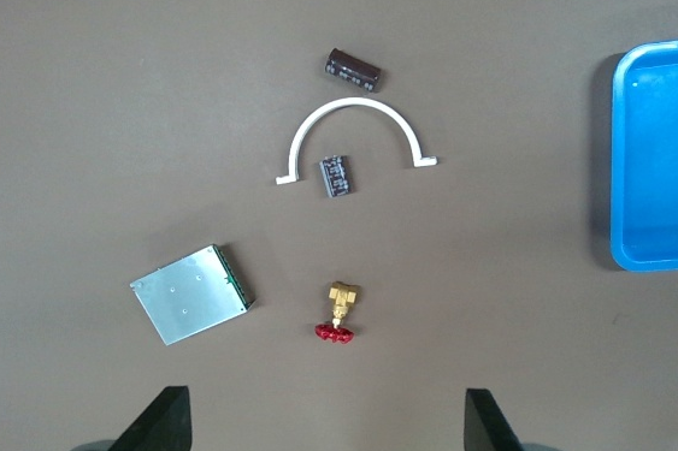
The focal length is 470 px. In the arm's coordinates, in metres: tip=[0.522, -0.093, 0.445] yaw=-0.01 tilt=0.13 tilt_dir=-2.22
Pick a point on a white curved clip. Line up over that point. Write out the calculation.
White curved clip: at (420, 160)
Spot straight below the gripper: (377, 217)
Gap right in the picture ≈ 0.054 m
Gap up in the picture ≈ 0.073 m
Picture right, in the arm's axes = (cos(yaw), sin(yaw)) = (cos(-0.01), sin(-0.01)) = (1.000, -0.010)
Picture up, in the arm's axes = (-sin(yaw), cos(yaw)) = (0.010, 1.000)
Move = gap right * picture right + gap up * picture up = 0.054 * (1.000, -0.010) + 0.073 * (0.010, 1.000) = (0.055, 0.072) m
Target = tip + move = (0.522, -0.093) + (0.055, 0.072) = (0.577, -0.021) m
Distance to move = sqrt(0.055^2 + 0.072^2) = 0.091 m
Lined up before the move (within 0.02 m)? 0.091 >= 0.02, so no
